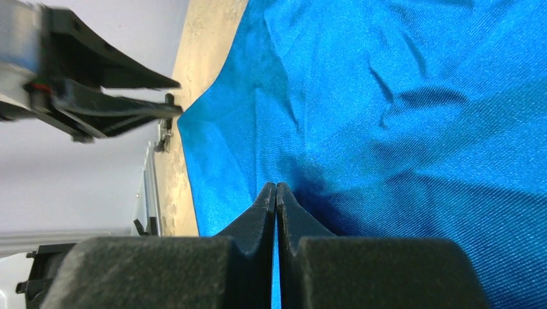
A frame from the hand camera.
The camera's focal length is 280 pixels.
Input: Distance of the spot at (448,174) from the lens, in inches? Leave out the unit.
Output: 3.5
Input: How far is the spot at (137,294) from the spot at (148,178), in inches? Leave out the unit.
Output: 24.2
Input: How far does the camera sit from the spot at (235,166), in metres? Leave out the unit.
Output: 0.217
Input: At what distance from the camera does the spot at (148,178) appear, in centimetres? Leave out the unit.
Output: 58.8
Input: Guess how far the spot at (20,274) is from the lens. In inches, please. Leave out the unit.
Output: 13.0
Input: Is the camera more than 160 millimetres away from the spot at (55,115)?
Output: yes
